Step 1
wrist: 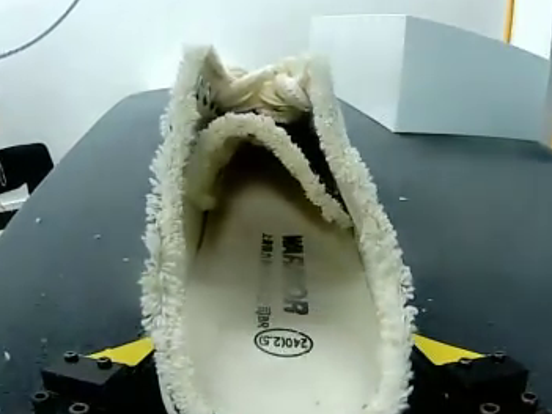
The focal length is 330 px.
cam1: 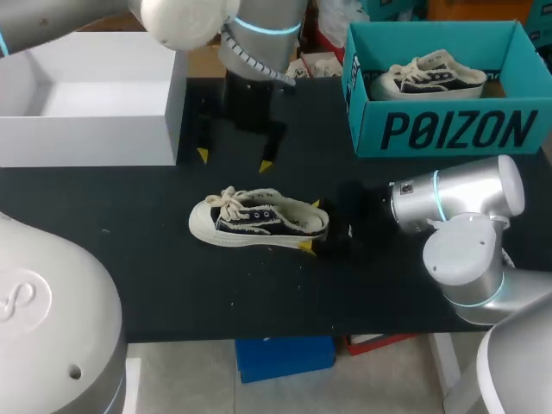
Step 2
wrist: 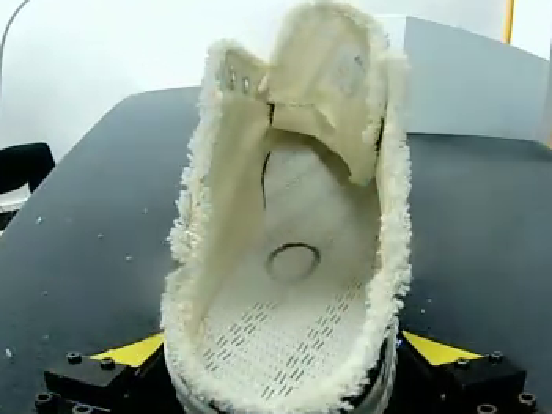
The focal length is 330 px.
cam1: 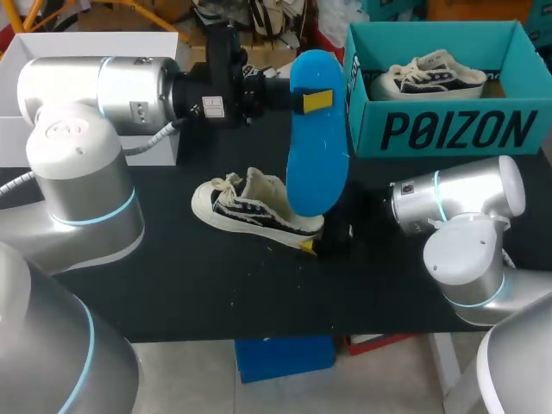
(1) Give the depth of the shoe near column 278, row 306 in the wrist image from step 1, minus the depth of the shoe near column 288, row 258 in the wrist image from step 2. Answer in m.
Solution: -0.046 metres
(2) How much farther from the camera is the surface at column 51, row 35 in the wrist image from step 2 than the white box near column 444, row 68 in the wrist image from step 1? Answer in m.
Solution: 0.806 metres
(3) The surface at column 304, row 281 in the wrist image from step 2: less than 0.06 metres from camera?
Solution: Nope
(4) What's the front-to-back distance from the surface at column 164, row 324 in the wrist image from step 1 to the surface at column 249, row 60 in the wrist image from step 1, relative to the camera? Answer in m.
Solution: 1.372 metres
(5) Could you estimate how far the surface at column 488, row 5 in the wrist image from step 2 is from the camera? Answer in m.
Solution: 1.315 metres
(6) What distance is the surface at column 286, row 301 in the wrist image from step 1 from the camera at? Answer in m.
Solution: 0.107 metres
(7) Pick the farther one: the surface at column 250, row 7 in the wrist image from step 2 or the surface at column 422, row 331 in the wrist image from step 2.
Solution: The surface at column 250, row 7 in the wrist image from step 2
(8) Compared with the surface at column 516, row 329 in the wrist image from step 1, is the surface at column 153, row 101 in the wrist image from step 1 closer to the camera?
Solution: Nope
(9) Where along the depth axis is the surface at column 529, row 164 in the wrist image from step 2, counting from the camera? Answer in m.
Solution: 0.313 metres
